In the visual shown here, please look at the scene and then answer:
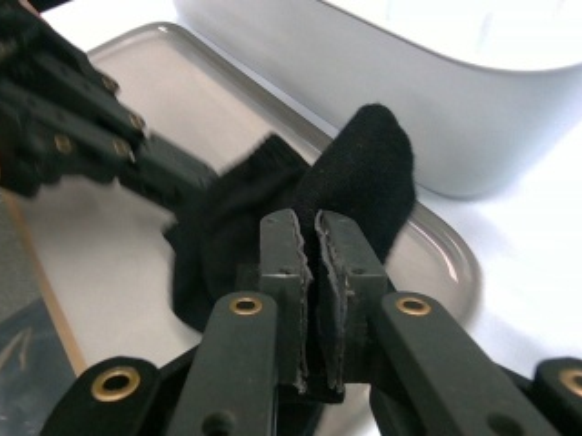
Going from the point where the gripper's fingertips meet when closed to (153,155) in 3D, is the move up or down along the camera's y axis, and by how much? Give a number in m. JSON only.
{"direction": "up", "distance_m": 0.034}

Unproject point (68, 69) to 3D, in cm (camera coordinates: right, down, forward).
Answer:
(-9.7, -6.5, 16.7)

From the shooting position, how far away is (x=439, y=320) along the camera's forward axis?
0.067m

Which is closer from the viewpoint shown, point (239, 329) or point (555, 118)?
point (239, 329)

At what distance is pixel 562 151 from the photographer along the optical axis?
210 mm

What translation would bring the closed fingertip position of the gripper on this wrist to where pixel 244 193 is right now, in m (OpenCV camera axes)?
(-0.023, -0.017, 0.056)

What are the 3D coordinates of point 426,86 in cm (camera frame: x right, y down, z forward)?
(5.2, -5.1, 15.5)

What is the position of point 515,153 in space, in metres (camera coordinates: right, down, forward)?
(0.091, -0.026, 0.164)

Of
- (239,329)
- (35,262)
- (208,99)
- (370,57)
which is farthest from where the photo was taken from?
(208,99)

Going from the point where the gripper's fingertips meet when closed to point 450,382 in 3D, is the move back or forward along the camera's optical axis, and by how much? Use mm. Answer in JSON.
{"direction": "back", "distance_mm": 59}

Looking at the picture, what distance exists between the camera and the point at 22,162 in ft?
0.451

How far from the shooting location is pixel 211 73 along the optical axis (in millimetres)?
277

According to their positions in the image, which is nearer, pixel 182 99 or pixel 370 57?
pixel 370 57

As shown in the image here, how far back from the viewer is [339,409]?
0.134m

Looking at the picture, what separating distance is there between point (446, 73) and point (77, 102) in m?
0.147

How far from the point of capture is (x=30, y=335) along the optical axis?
0.171m

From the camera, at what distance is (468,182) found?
7.08 inches

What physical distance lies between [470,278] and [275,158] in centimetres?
9.8

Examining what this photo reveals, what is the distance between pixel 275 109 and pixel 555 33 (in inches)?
6.86

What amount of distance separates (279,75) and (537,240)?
0.540 ft

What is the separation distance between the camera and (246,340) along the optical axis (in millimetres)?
62

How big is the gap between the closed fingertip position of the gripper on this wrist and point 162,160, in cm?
8.6

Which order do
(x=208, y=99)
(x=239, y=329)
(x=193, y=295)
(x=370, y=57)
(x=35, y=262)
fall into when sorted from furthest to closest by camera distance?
1. (x=208, y=99)
2. (x=35, y=262)
3. (x=370, y=57)
4. (x=193, y=295)
5. (x=239, y=329)

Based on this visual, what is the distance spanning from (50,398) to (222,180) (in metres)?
0.115

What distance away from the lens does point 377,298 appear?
77mm

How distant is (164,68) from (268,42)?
0.326ft

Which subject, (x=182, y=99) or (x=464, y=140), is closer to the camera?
(x=464, y=140)
